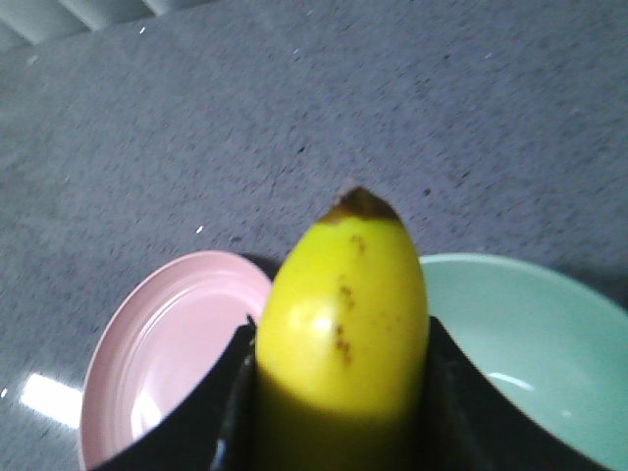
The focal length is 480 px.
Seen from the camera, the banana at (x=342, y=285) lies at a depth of nine centimetres.
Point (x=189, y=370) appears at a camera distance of thirty-nine centimetres.
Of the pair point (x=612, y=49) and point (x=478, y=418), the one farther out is point (x=612, y=49).
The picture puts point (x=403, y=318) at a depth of nine centimetres.
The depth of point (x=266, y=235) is forty-one centimetres.
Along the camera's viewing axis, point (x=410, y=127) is thirty-nine centimetres out.
